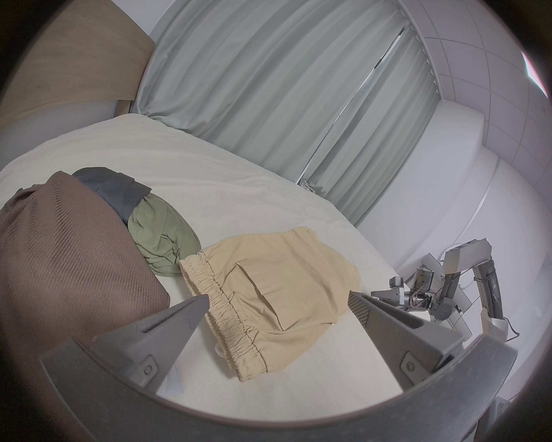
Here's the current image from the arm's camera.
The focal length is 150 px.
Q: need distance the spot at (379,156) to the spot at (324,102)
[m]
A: approx. 0.993 meters
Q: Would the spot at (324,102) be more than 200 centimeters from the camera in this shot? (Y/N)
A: N
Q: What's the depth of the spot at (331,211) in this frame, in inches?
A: approx. 48.1 inches
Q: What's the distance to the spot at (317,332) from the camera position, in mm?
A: approx. 184 millimeters
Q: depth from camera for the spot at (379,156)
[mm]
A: approx. 1455 millimeters
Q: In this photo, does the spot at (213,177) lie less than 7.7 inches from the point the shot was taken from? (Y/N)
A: N
